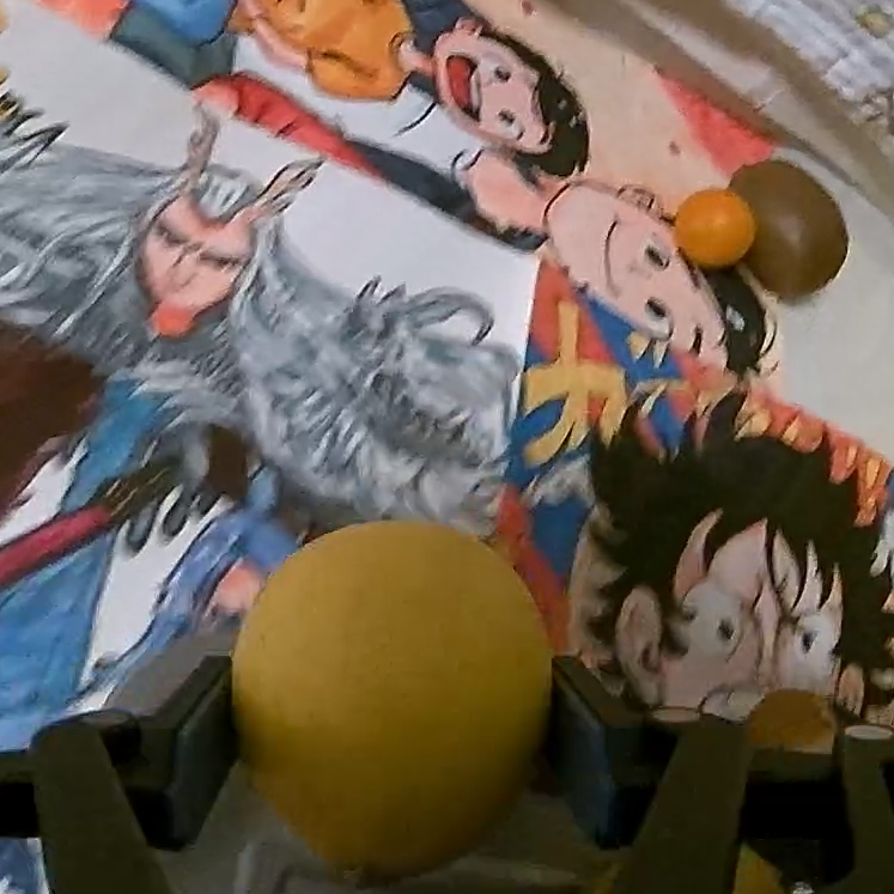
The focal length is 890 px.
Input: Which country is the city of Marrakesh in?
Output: Morocco.
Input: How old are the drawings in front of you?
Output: I can't tell how old the drawings are from a photo.
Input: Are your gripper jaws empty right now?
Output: No, they're holding something.
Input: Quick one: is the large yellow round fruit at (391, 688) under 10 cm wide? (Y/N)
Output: Y
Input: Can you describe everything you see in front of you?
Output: A large yellow, rounded object is held between my dark gripper jaws. Behind it is a surface covered in colourful cartoon-style artwork, including a figure with long grey hair and horns and several dark-haired characters. A small orange ball-like object and a larger brown rounded one sit next to each other toward the upper right.
